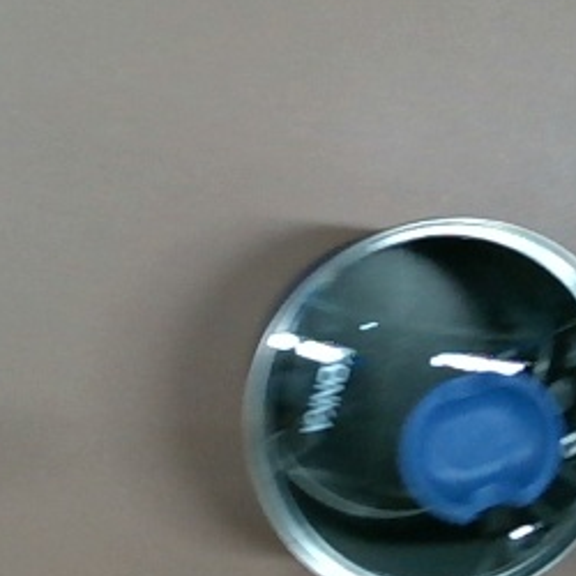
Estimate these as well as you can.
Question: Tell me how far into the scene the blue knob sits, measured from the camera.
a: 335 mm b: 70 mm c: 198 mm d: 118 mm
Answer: a

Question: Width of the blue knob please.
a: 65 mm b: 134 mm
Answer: a

